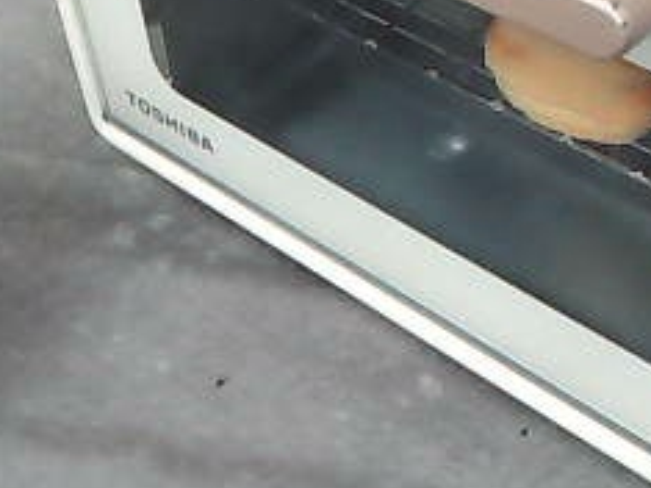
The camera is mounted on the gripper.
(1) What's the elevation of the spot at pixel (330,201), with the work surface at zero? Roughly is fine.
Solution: 5 centimeters
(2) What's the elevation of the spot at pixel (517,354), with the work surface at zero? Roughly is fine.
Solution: 3 centimeters
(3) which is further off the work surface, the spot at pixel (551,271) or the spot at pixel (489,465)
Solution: the spot at pixel (551,271)
